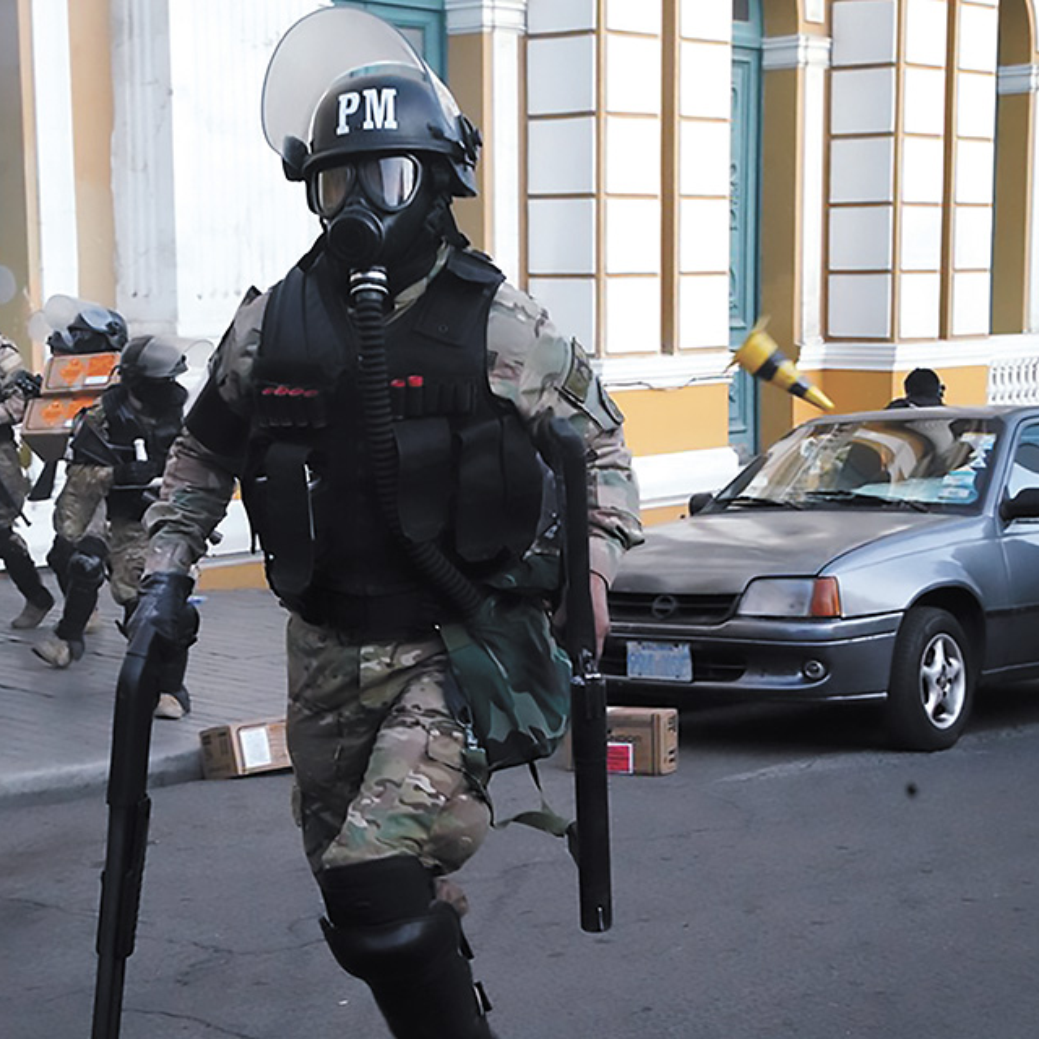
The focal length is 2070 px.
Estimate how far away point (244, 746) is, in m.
8.14
